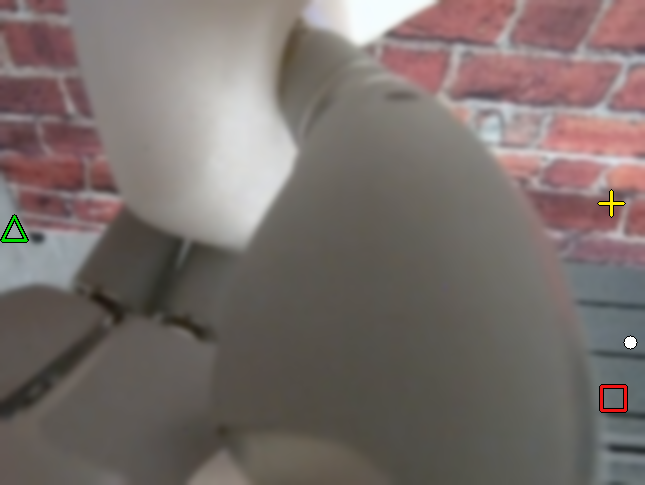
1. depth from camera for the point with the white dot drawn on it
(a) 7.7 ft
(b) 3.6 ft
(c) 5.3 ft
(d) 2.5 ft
c
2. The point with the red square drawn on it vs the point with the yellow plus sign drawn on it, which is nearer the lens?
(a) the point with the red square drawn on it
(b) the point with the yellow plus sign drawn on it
b
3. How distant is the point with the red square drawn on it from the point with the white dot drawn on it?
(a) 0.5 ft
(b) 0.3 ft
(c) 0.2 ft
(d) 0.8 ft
d
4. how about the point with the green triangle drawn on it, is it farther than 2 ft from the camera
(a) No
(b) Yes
b
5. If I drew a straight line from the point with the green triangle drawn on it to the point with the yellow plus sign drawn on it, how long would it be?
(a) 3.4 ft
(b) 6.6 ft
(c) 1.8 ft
a
